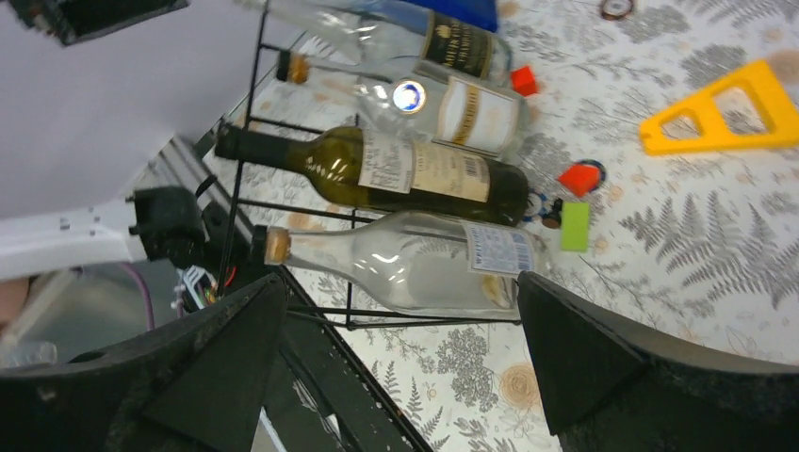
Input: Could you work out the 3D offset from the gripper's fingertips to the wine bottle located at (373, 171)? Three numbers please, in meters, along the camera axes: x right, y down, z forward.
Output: (-0.024, -0.068, 0.196)
